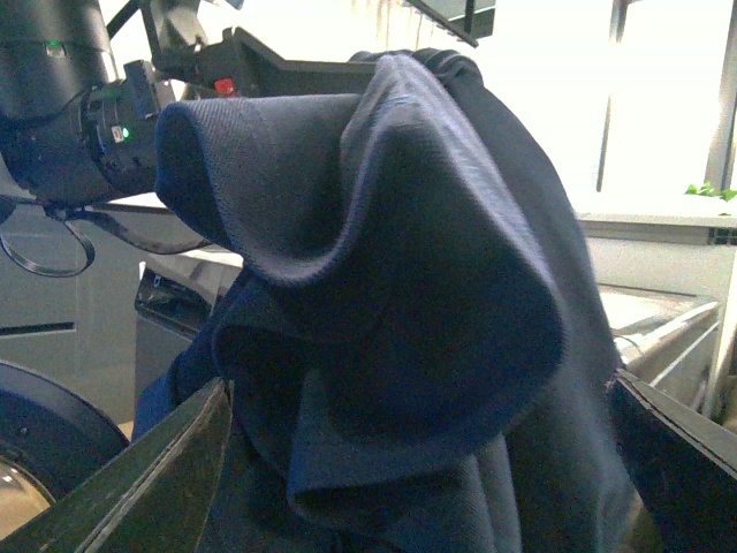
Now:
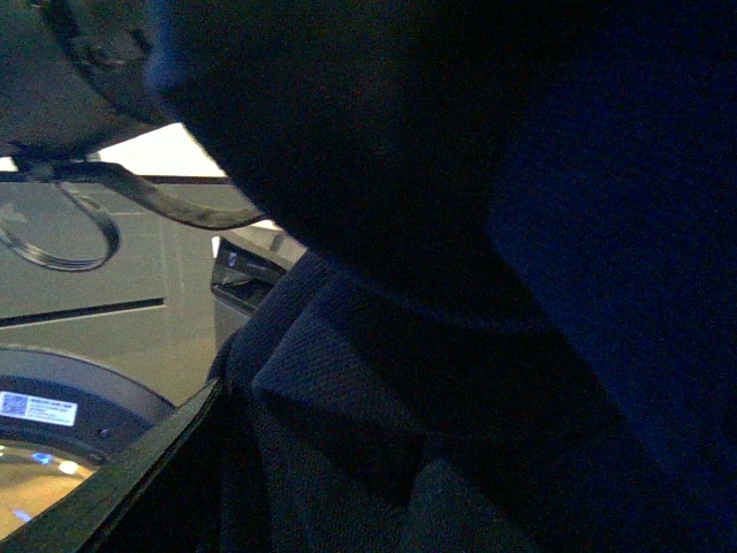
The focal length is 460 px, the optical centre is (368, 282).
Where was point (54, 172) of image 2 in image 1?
[66, 215]
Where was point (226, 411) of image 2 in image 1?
on the gripper
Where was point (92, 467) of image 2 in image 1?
[14, 464]
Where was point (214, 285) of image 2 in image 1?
[139, 303]
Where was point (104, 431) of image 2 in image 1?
[23, 429]
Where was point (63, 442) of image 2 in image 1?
out of view
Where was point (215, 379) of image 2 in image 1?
on the gripper
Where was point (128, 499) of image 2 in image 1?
on the gripper
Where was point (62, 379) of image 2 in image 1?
out of view
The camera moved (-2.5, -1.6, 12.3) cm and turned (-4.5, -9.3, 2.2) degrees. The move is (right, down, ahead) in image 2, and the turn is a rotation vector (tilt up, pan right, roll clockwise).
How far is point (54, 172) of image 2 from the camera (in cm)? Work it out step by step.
Same point in image 1: (66, 215)
Lens distortion: small
Without the rotation = (66, 215) rotated by (4.5, 9.3, -2.2) degrees = (158, 194)
Disparity in x = 158 - 54 = 104 px
Pixels from centre = 158 - 368 = -210 px
Depth = (focal length × move right - pixels from centre × move ahead) / disparity = (460 × (-2.5) - (-210) × 12.3) / 104 = (-1150 - (-2583)) / 104 = 1433 / 104 = 13.8 cm
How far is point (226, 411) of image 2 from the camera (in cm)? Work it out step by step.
Same point in image 1: it moves with the camera, so can't triangulate
Depth ≈ 9.7 cm
